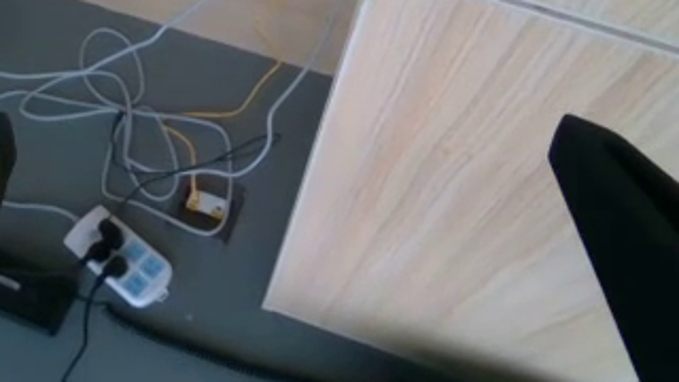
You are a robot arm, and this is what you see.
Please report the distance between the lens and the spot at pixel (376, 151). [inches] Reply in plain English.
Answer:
In this image, the depth of the spot at pixel (376, 151) is roughly 22.6 inches.
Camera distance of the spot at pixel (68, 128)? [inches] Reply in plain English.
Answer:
The camera is separated from the spot at pixel (68, 128) by 41.9 inches.
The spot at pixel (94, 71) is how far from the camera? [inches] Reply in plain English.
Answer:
From where the picture was taken, the spot at pixel (94, 71) is about 43.7 inches away.
